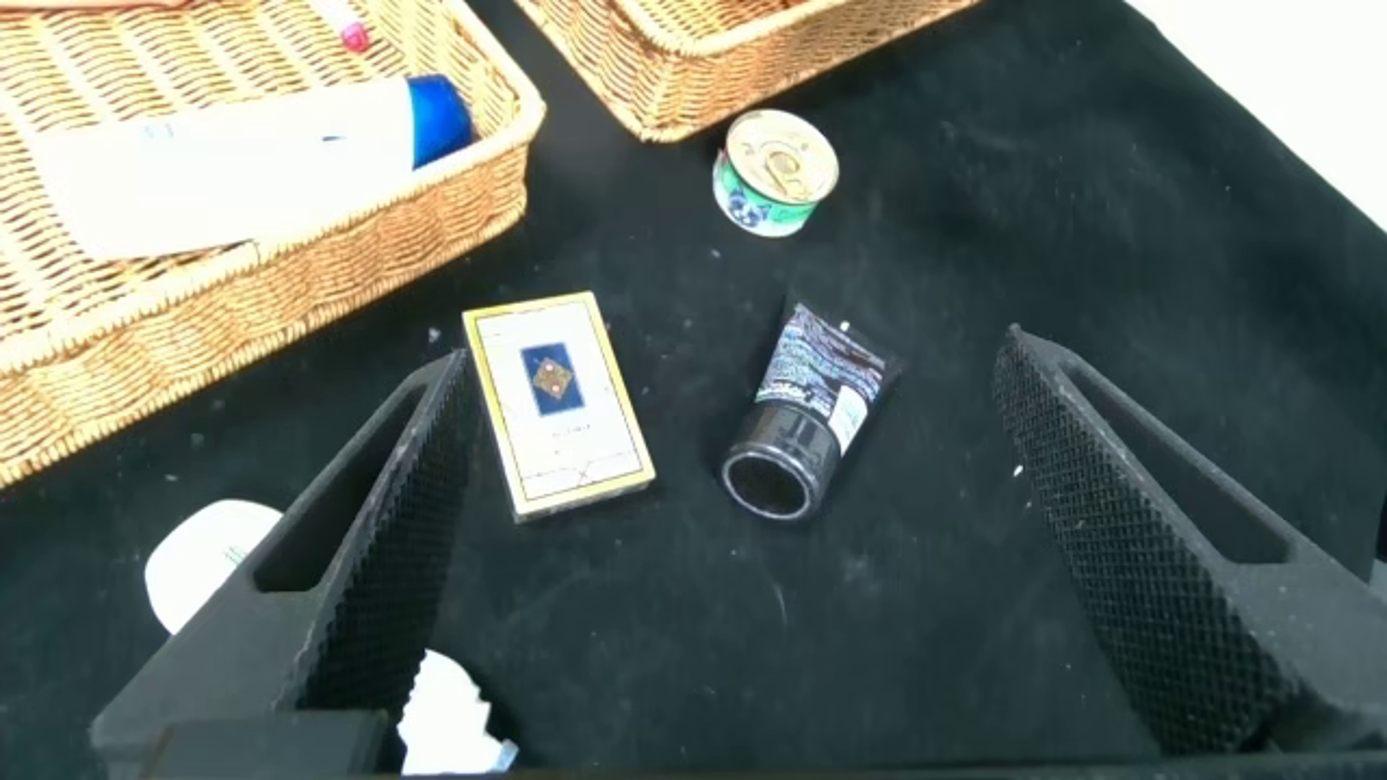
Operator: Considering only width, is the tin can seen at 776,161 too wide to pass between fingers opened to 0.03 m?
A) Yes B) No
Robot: A
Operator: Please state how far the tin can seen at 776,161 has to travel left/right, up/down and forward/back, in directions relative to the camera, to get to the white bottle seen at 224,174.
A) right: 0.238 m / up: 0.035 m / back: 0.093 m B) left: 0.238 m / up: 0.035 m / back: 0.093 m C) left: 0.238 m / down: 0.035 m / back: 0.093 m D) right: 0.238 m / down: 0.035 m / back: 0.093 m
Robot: C
